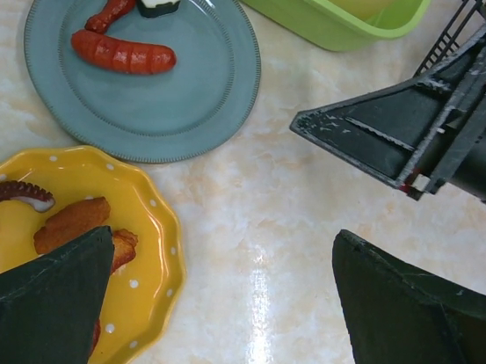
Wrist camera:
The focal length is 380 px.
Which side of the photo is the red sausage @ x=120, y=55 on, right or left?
left
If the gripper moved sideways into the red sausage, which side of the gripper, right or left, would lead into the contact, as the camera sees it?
left
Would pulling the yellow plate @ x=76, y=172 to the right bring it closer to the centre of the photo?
yes
